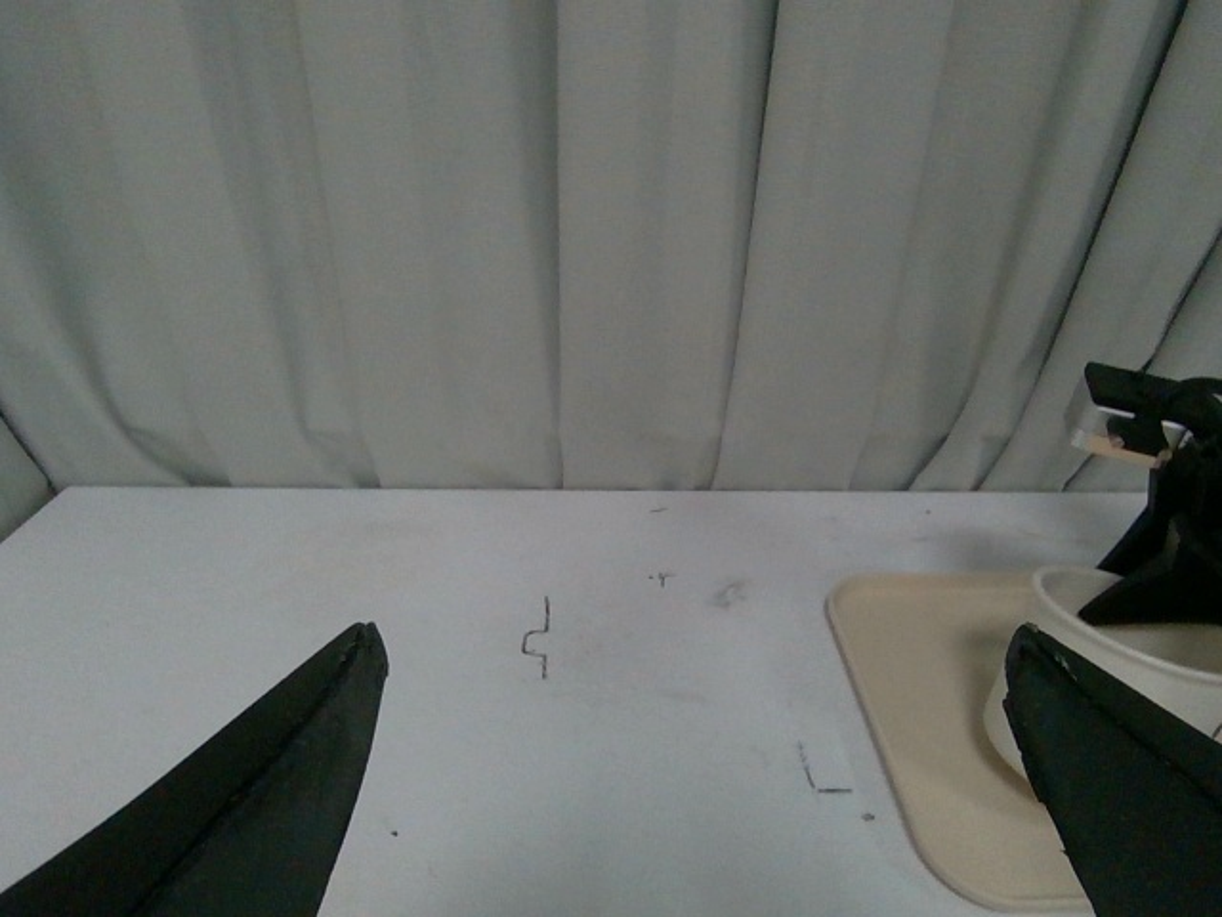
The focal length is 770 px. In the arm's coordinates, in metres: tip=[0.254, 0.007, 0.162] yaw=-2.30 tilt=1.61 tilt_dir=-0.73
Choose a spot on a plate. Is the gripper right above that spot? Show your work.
Plate: pixel (919, 669)
Where the gripper would land: below the picture
Error right in the picture ≈ 0.179 m
Error up in the picture ≈ 0.257 m
Picture right, in the arm's axes = (cos(yaw), sin(yaw)) = (cos(-2.30), sin(-2.30)) = (-0.666, -0.746)
Picture up, in the arm's axes = (-sin(yaw), cos(yaw)) = (0.746, -0.666)
Move = error right × picture right + error up × picture up = 0.179 × (-0.666, -0.746) + 0.257 × (0.746, -0.666) = (0.073, -0.305) m
Goal = tip + move = (0.254, 0.007) + (0.073, -0.305) = (0.327, -0.298) m
Distance to move = √(0.073² + (-0.305)²) = 0.314 m
Lined up (within 0.02 m)? 0.314 ≥ 0.02, so no
